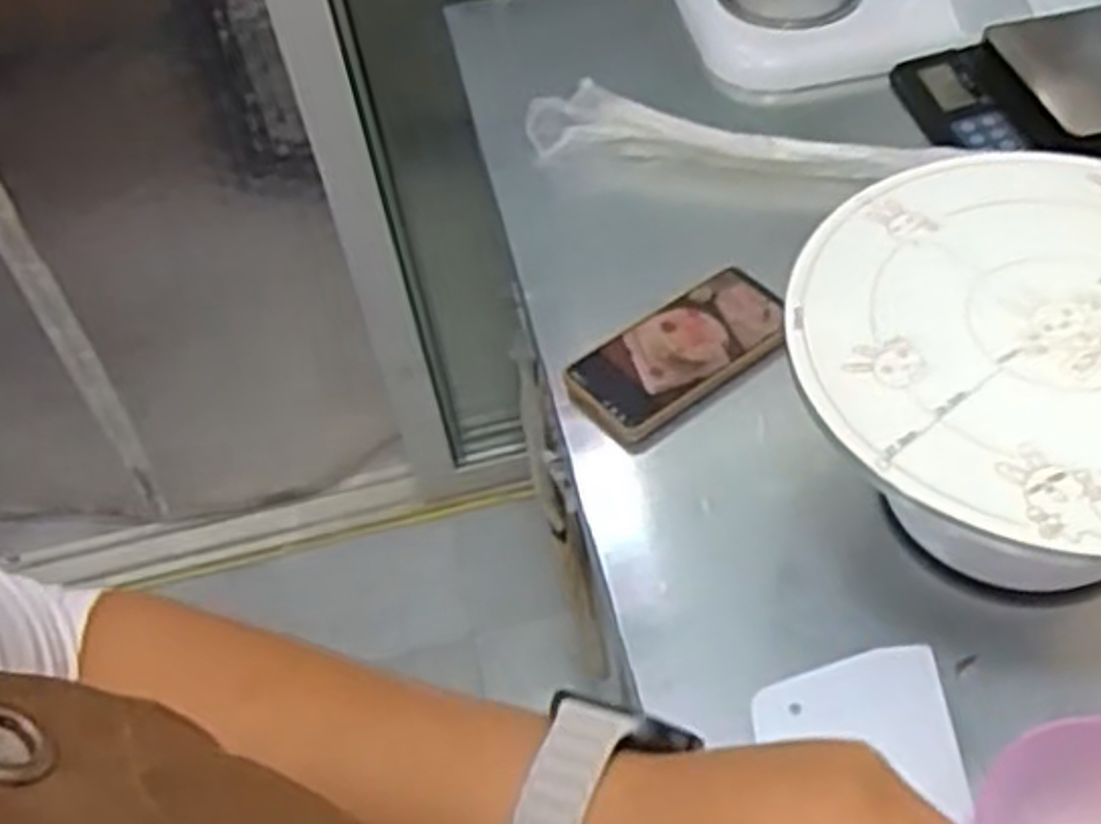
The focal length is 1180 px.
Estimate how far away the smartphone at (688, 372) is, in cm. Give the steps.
Edges: (589, 420), (769, 289)
Actual size parallel to the image plane ≈ 15.3 cm
Size in the image = √((769 − 589)² + (420 − 289)²) = 223 px
Depth = focal length × actual size ÷ size in the image = 1180 × 15.3 ÷ 223 = 81.0 cm
